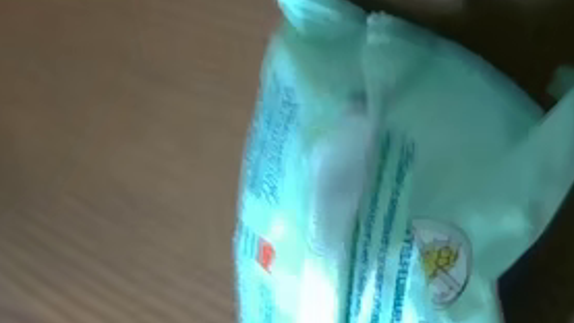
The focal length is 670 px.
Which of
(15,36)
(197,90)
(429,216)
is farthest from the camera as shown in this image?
(15,36)

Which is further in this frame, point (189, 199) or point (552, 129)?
point (189, 199)

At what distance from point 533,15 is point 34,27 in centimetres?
14.8

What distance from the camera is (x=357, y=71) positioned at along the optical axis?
0.114 metres

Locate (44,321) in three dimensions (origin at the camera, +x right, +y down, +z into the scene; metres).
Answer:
(-0.086, 0.059, 0.260)

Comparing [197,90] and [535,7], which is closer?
[535,7]

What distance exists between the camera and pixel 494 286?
3.78 inches

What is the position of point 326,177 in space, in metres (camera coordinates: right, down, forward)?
(0.007, 0.002, 0.105)

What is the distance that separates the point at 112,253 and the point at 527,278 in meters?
0.134

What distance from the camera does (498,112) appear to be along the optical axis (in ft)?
0.335

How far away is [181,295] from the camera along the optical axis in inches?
7.99

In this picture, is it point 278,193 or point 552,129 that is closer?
point 552,129

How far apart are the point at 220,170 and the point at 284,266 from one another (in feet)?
0.204

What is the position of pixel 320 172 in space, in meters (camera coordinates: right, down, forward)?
(0.006, 0.002, 0.106)

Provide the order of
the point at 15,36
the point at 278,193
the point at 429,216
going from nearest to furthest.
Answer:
the point at 429,216 < the point at 278,193 < the point at 15,36

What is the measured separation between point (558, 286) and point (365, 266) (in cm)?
4.9

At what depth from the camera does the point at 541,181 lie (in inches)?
3.74

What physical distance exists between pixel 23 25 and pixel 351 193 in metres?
0.144

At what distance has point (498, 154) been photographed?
97 millimetres

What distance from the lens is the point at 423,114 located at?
0.102 m

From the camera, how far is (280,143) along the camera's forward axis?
121 mm

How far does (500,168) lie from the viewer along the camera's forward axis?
0.314 feet

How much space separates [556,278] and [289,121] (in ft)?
0.200
